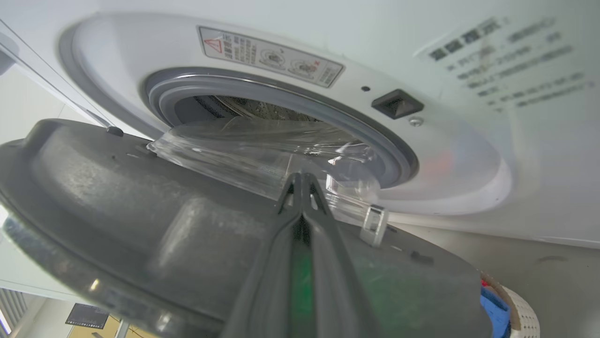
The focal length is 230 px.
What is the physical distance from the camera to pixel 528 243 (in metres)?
0.417

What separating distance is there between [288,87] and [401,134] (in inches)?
3.53

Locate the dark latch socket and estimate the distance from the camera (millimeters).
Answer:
(396, 103), 135 millimeters

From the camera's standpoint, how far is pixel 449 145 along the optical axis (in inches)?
6.59

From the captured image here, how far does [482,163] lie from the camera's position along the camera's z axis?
0.606 ft

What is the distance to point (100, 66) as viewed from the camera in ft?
0.653

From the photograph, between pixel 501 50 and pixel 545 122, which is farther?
pixel 545 122

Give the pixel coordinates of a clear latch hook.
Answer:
[373, 224]

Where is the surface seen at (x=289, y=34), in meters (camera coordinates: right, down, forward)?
(-0.004, -0.061, 0.107)

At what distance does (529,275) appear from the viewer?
0.401m

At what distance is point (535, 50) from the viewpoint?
67mm

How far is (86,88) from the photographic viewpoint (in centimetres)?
24.3

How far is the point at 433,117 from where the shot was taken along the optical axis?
0.137 metres

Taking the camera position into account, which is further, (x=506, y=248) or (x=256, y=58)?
(x=506, y=248)

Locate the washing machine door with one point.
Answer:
(117, 202)

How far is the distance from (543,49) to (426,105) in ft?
0.203

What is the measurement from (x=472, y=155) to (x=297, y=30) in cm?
16.0

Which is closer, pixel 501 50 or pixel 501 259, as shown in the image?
pixel 501 50

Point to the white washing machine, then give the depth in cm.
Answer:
[468, 155], 17.5 cm

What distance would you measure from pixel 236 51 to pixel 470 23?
11.3 centimetres

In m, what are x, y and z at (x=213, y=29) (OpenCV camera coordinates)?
(-0.044, -0.072, 0.120)
